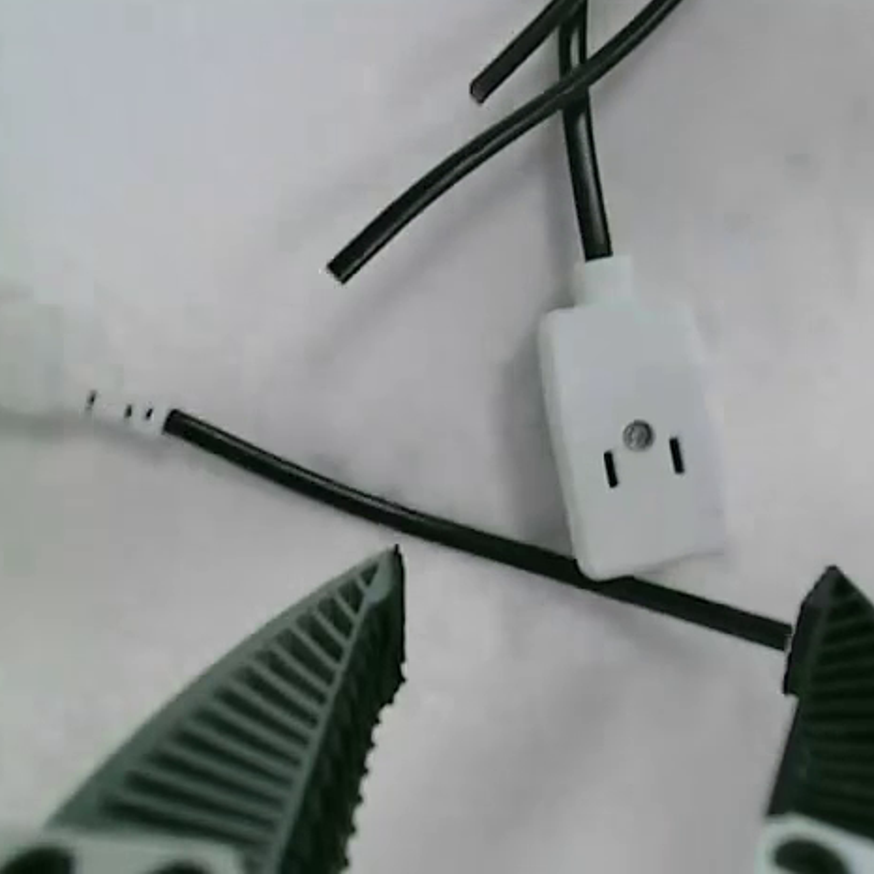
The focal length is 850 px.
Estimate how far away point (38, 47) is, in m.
0.138
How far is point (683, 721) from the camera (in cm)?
16.8
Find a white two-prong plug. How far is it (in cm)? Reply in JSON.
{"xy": [34, 362], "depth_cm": 15.0}
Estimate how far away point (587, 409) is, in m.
0.145
